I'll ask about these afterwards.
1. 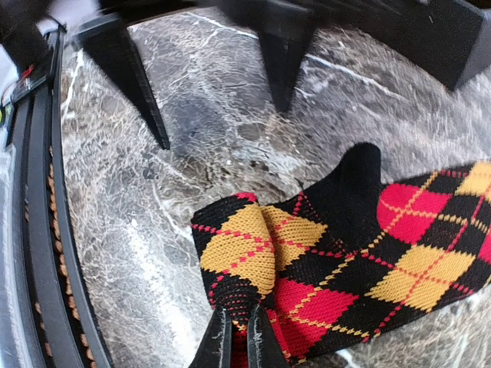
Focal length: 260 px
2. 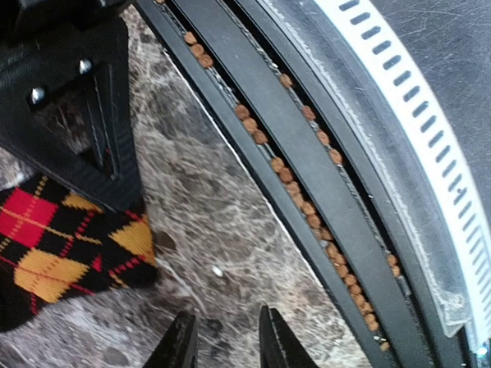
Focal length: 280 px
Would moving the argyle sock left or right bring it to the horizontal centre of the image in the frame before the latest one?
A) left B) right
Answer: A)
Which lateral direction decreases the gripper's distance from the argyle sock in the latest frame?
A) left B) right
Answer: A)
